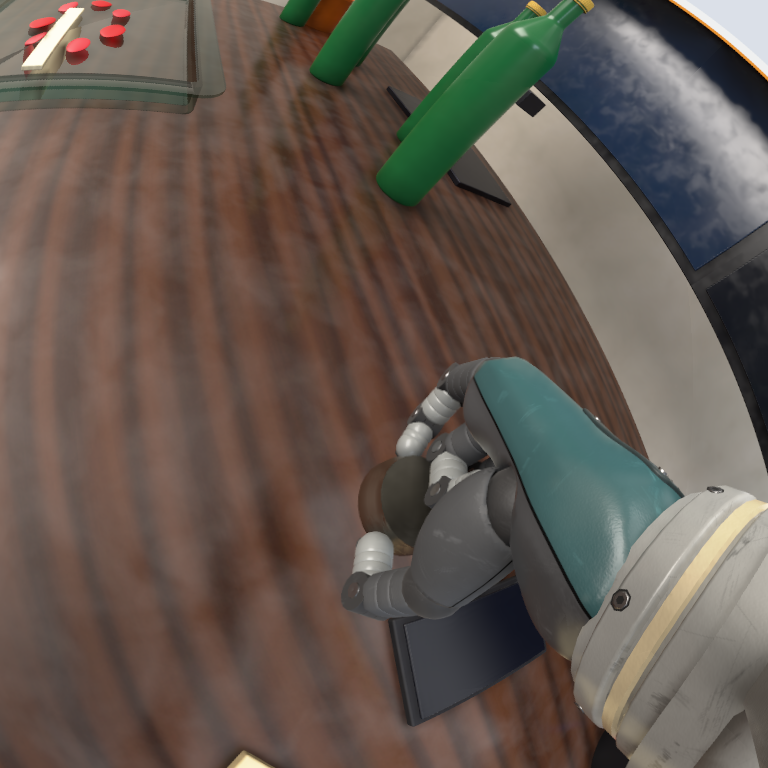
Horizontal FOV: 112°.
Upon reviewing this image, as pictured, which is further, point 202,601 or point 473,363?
point 202,601

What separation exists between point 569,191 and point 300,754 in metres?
1.693

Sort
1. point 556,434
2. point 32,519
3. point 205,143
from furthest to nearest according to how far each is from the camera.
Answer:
point 205,143 → point 32,519 → point 556,434

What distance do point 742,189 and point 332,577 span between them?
67.6 cm

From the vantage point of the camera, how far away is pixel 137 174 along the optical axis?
0.278 meters

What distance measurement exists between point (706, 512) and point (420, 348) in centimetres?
34.2

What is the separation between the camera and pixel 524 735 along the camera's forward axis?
0.250 metres

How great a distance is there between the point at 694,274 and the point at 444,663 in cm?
57.8

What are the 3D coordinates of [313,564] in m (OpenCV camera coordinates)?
(-0.046, 0.118, 0.237)

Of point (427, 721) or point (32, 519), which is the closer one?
point (32, 519)

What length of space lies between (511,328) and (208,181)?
414mm

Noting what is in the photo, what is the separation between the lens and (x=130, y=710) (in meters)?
0.131

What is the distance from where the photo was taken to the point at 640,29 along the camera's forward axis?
0.363 m

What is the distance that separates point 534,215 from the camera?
143.7 cm

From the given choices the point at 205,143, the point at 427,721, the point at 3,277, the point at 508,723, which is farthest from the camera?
the point at 205,143

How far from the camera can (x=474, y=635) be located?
10.40 inches

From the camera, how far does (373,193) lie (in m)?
0.471

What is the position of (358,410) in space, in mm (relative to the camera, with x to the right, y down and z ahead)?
(-20, 21, 312)

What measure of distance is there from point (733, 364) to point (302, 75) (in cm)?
84.4

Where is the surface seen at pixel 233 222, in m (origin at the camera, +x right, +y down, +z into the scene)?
(-0.137, -0.147, 0.320)

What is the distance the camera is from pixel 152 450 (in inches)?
8.25

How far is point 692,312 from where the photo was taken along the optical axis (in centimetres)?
102.3

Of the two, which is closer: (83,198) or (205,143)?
(83,198)
